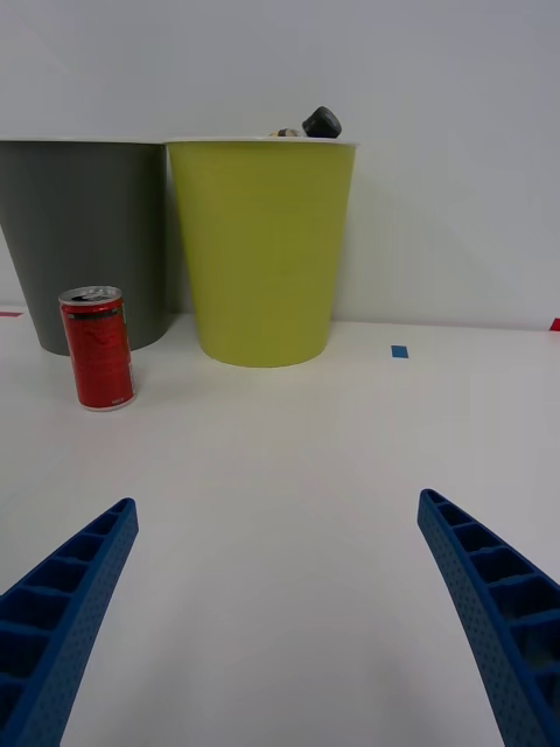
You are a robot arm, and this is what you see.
Looking at this photo, what's the depth of the light green bin at pixel (261, 242)? 17.5 in.
how long is the small red can 4.4 in.
Tell me which of the small red can and the gray bin at pixel (57, 216) is more distant from the lens. The gray bin.
Quick check: the black cap wider than 0.5 in? Yes.
